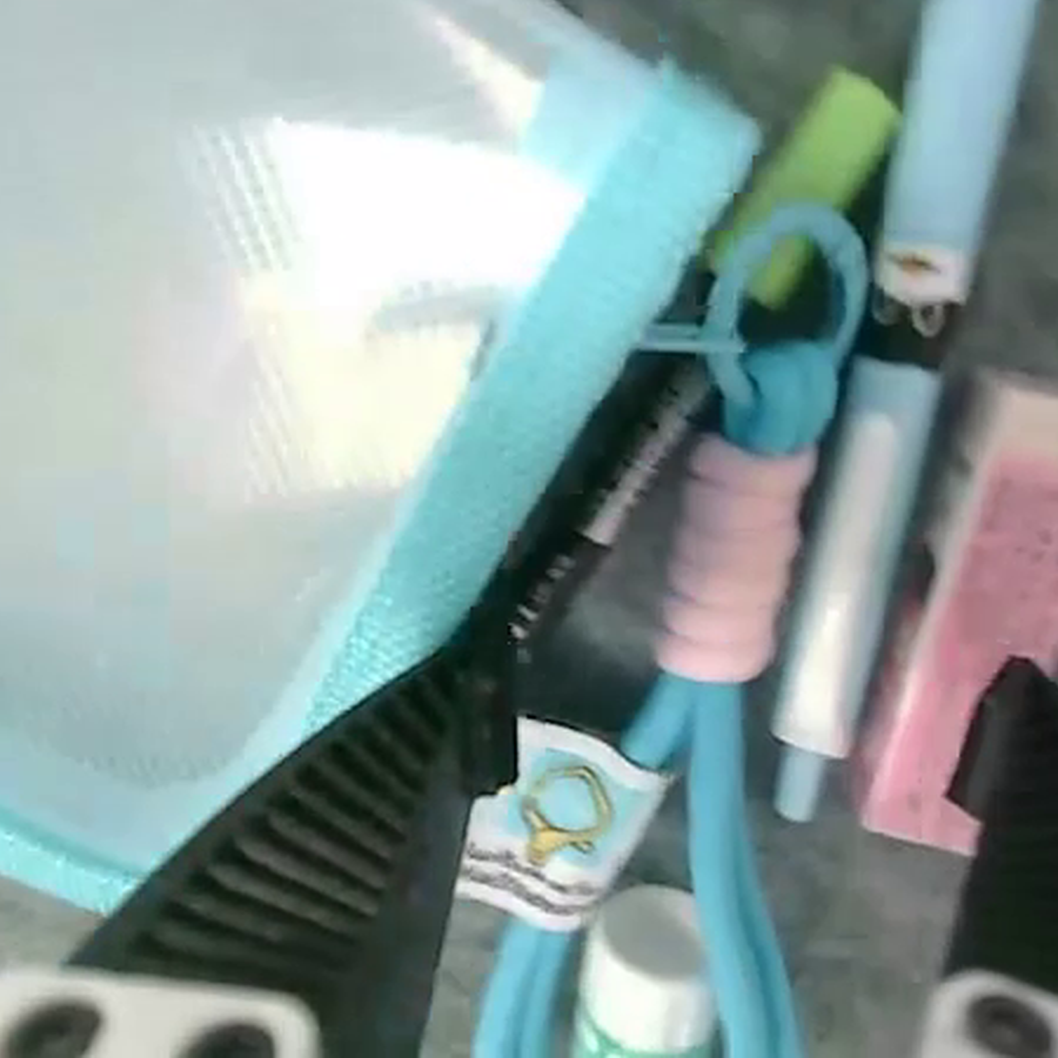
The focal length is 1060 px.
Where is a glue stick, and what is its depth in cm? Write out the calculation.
Pixel: (645, 974)
Opposite edges: (581, 971), (704, 971)
Span in the image = 704 - 581 = 123 px
Actual span ≈ 1.8 cm
Depth = focal length × actual span / span in the image = 1060 × 1.8 / 123 = 15.5 cm
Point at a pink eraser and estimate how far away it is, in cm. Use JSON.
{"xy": [1005, 591], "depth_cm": 13.0}
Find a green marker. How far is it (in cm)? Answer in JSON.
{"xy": [805, 163], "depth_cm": 12.4}
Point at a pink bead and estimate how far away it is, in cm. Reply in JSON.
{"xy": [734, 567], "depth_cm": 13.2}
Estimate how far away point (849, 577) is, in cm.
13.5
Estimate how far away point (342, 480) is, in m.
0.141
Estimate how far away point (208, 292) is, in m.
0.135
